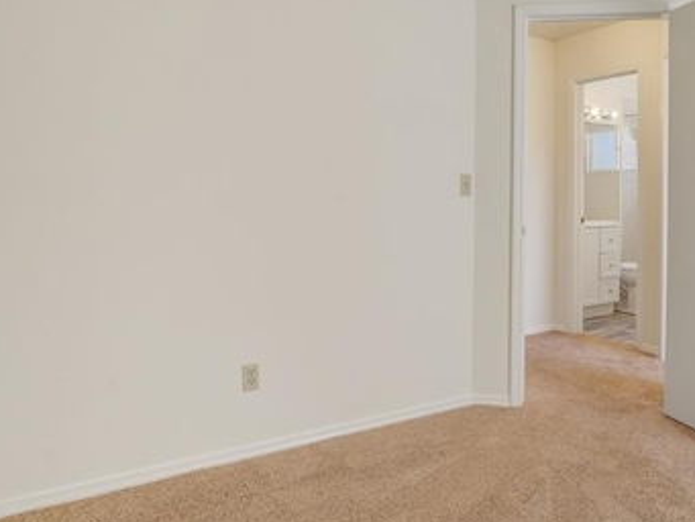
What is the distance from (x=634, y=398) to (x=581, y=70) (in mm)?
2634

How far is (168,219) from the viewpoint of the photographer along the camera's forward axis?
2.30m

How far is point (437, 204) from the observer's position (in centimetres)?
280

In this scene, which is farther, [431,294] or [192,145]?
[431,294]

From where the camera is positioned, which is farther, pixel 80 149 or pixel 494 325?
pixel 494 325

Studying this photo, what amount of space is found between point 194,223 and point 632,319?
4191 mm

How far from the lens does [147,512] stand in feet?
7.05

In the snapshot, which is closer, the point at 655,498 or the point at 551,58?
the point at 655,498

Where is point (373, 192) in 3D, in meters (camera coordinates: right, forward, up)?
(0.14, 2.65, 0.33)

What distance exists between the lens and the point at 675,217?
2530mm

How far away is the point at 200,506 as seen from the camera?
2155 millimetres

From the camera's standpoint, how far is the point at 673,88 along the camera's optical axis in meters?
2.46

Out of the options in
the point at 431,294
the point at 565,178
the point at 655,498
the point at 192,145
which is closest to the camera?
the point at 655,498

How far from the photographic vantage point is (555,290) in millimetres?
4616

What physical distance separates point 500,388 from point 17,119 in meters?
2.39

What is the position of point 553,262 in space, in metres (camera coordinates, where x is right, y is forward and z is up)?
(1.78, 4.59, -0.01)

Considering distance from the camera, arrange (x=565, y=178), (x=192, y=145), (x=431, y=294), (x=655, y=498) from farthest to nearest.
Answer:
(x=565, y=178)
(x=431, y=294)
(x=192, y=145)
(x=655, y=498)

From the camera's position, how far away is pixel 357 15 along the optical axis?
2520 mm

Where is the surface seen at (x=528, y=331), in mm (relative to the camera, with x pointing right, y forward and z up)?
(1514, 4506, -575)

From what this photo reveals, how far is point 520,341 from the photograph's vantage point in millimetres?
2850

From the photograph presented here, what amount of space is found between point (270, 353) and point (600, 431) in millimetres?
1540

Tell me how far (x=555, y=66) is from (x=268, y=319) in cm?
341

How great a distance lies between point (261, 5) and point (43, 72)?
835 millimetres
